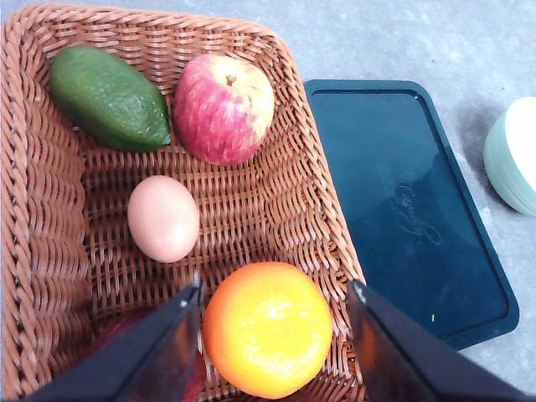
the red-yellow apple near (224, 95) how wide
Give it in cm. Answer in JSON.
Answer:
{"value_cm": 6.7}
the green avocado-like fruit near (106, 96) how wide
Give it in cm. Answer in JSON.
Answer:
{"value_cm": 5.3}
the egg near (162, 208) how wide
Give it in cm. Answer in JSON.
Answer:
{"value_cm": 4.3}
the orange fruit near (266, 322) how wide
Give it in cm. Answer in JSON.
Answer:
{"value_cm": 7.4}
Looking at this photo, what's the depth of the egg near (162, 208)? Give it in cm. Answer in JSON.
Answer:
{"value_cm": 23.9}
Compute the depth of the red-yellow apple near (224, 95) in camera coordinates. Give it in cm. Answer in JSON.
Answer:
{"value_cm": 24.7}
